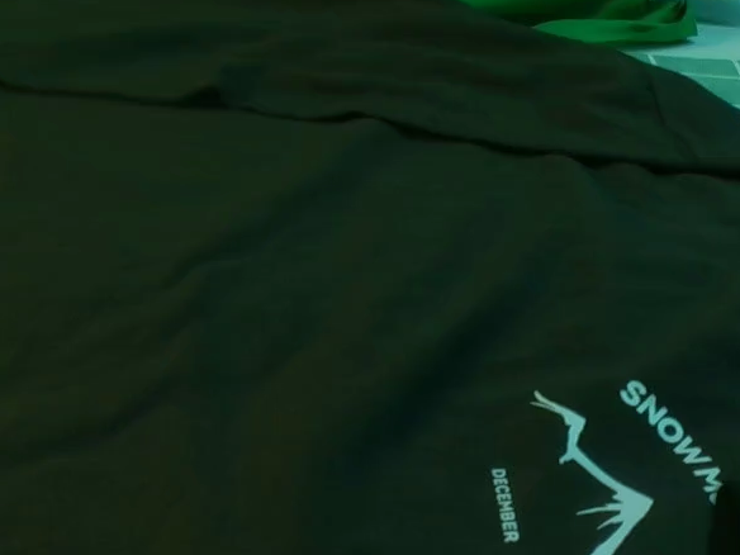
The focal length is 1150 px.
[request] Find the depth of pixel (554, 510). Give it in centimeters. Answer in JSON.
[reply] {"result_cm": 32}
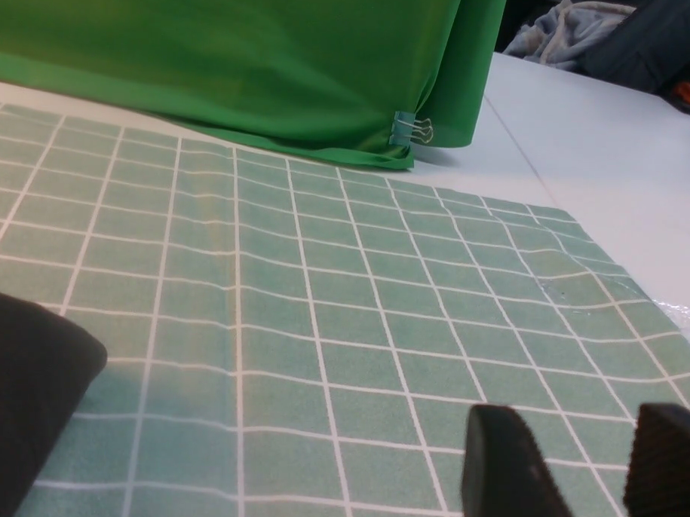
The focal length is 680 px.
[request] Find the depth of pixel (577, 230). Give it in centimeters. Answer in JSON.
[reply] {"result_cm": 65}
